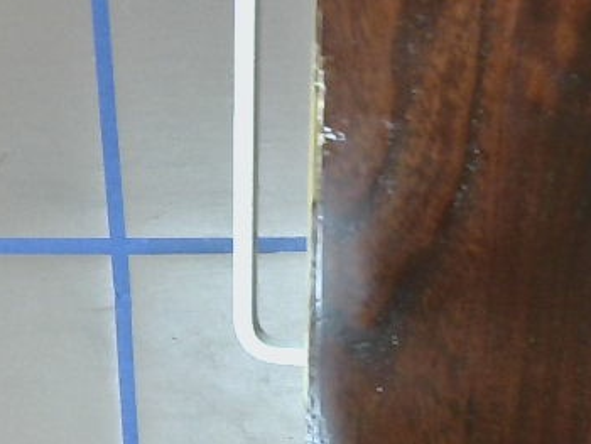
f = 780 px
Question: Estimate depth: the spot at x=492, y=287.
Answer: 25.8 centimeters

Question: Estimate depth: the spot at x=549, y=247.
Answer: 25.3 centimeters

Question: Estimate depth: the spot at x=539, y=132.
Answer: 24.9 centimeters

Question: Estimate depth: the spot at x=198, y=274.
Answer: 48.8 centimeters

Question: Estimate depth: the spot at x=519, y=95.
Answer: 24.9 centimeters

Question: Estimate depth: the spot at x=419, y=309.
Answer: 26.2 centimeters

